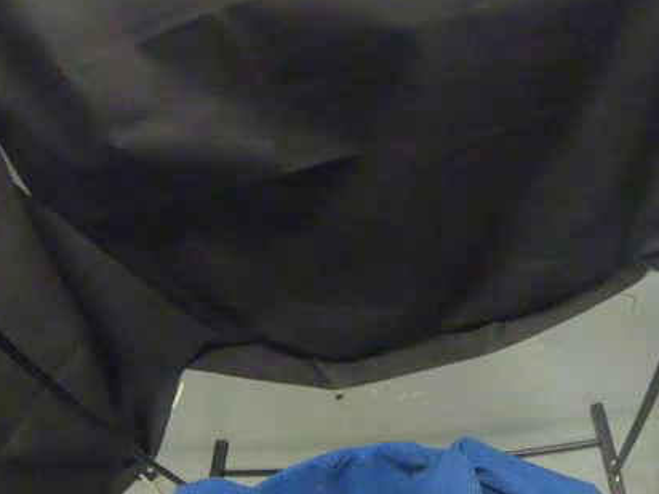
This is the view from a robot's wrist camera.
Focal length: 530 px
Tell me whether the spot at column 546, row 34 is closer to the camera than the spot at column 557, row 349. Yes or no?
yes
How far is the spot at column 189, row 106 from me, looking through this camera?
around 32 inches
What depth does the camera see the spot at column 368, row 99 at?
around 32 inches
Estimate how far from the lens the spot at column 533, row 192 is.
around 36 inches
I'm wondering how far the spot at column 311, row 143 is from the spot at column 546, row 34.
around 17 inches
